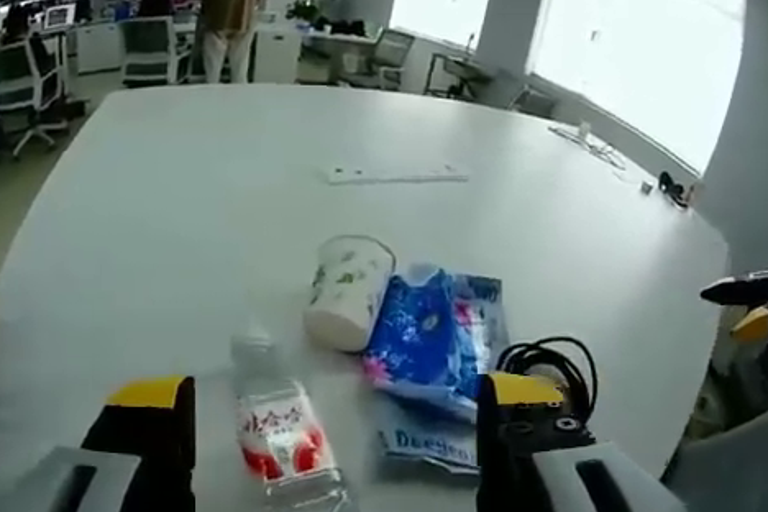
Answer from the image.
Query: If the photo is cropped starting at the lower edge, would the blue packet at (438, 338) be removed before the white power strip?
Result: Yes
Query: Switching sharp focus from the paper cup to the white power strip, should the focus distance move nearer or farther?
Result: Farther
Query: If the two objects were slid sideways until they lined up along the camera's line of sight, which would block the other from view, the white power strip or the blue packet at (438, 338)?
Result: The blue packet
